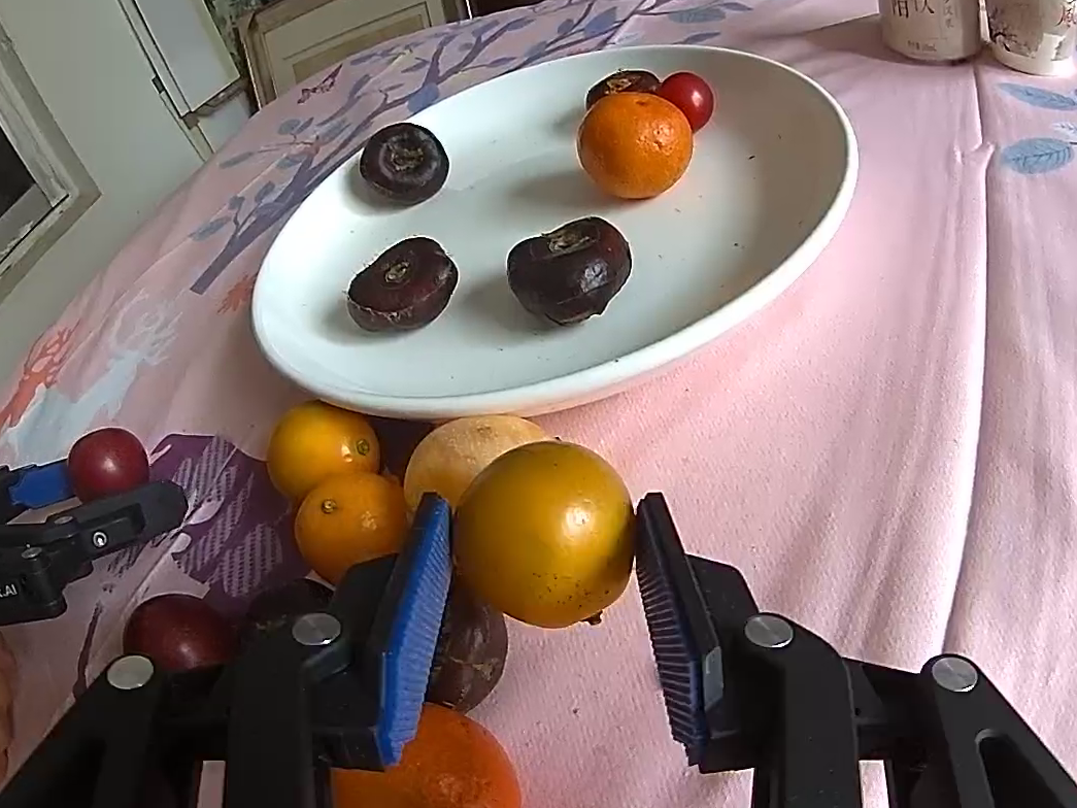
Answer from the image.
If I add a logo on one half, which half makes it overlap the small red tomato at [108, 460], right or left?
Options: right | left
left
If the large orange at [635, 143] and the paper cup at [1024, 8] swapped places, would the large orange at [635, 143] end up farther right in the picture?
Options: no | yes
yes
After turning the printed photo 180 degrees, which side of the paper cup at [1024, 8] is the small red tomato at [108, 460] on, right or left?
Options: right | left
right
